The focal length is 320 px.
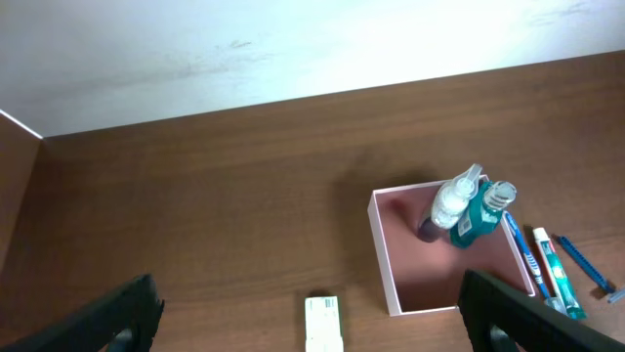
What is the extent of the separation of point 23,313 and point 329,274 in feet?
1.82

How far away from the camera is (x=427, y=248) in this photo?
0.56m

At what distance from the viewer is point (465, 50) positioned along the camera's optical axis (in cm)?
67.6

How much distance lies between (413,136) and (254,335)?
1.612 ft

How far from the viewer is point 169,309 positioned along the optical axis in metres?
0.55

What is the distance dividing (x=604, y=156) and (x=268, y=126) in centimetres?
69.0

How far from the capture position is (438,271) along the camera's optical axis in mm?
547

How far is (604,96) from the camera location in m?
0.69

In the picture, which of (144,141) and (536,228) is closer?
(536,228)

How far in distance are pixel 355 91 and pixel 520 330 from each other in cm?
71.1

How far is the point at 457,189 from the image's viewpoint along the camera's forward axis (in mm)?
450

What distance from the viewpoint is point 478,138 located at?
662 millimetres

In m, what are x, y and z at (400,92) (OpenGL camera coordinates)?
(0.199, 0.194, -0.728)

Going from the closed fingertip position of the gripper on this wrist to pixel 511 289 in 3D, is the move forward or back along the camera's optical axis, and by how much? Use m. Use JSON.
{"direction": "back", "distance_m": 0.018}

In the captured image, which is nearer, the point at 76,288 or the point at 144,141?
the point at 76,288

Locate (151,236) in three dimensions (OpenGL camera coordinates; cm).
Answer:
(-31.7, -11.6, -61.5)

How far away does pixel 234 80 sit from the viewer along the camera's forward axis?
2.195ft

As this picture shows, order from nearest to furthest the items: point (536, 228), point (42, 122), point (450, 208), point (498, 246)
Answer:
1. point (450, 208)
2. point (498, 246)
3. point (536, 228)
4. point (42, 122)

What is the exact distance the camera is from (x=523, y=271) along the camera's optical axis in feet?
1.50

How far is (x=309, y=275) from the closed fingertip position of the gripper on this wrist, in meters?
0.49

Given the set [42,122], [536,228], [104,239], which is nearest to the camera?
[536,228]

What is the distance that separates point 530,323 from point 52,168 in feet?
2.95

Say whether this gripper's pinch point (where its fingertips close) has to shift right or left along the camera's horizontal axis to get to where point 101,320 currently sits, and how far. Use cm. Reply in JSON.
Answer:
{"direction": "left", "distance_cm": 4.7}

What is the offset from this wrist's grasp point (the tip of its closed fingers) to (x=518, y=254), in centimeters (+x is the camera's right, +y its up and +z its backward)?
(30.5, -8.2, -37.3)

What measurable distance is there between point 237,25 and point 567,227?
69.2 cm

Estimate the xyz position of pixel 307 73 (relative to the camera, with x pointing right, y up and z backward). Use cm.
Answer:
(-1.5, 22.0, -67.9)
